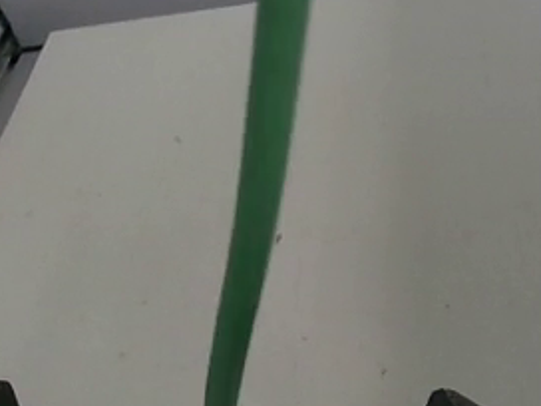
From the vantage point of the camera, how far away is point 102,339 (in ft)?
1.298

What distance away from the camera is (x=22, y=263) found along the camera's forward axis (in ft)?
1.480

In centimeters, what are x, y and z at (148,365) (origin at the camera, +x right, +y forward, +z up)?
(-6.0, 37.7, -8.0)

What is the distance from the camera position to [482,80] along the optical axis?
0.490 metres

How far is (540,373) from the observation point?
332 mm

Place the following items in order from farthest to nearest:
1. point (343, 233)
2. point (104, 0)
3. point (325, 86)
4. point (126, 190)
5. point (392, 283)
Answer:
point (104, 0)
point (325, 86)
point (126, 190)
point (343, 233)
point (392, 283)

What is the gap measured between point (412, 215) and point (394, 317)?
6.8 centimetres

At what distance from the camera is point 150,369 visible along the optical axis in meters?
0.375

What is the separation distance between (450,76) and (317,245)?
15.6 cm

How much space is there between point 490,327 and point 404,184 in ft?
0.358

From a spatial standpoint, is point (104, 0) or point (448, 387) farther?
point (104, 0)

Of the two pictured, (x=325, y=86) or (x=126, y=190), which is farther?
(x=325, y=86)

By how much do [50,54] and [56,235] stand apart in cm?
21.1

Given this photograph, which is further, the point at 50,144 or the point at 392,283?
the point at 50,144

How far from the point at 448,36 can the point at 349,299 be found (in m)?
0.226

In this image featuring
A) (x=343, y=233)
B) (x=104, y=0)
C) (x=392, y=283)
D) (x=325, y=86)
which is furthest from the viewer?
(x=104, y=0)

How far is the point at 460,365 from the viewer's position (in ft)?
1.124

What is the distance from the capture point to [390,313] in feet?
1.221

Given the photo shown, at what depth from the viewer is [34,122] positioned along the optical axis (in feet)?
1.831

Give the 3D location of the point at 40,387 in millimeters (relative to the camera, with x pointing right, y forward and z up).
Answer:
(-116, 381, -92)

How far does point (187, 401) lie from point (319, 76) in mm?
254

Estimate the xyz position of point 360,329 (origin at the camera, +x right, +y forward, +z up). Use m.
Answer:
(0.043, 0.369, -0.060)

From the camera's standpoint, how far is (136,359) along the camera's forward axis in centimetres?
38.2
